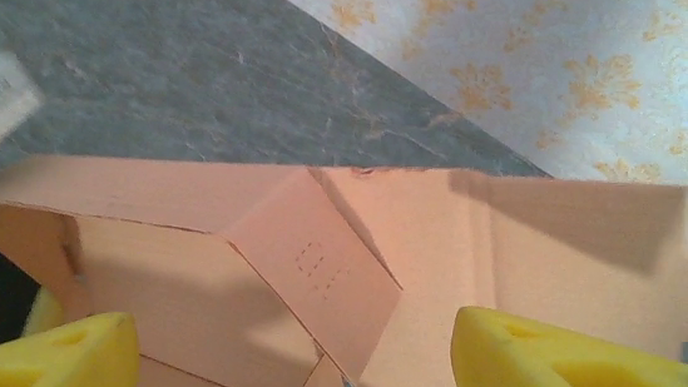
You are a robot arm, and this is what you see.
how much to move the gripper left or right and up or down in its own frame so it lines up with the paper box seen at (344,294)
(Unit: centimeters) right by 1.4, down by 2.1
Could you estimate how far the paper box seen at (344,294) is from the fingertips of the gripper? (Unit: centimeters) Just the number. 4.1
